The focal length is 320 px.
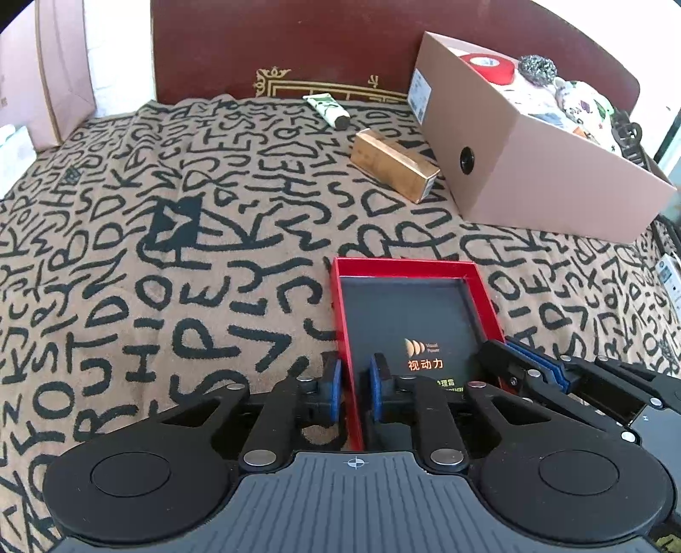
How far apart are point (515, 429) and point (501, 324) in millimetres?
154

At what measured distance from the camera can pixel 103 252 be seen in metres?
0.18

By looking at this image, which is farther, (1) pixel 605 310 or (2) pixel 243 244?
(1) pixel 605 310

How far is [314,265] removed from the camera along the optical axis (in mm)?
208

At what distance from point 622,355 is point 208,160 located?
0.43 m

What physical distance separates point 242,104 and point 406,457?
415 millimetres

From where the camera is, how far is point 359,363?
16.0cm

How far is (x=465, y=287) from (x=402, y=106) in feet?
1.10

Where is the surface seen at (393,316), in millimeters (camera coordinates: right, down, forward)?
(22, 16, 181)

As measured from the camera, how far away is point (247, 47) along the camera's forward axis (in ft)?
1.05

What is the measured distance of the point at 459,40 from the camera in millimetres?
328

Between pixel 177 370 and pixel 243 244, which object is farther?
pixel 243 244

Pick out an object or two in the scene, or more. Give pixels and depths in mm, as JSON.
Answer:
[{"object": "red tray", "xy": [407, 272], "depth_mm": 198}, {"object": "letter-print blanket", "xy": [170, 255], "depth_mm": 194}, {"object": "cardboard box", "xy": [549, 170], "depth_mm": 220}, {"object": "small tube", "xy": [328, 109], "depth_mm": 325}]

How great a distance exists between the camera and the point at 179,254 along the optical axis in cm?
19.6

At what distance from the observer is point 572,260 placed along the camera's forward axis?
273mm

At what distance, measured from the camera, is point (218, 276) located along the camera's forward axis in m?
0.19

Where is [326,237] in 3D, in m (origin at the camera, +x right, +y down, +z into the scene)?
(-0.020, -0.037, 0.226)
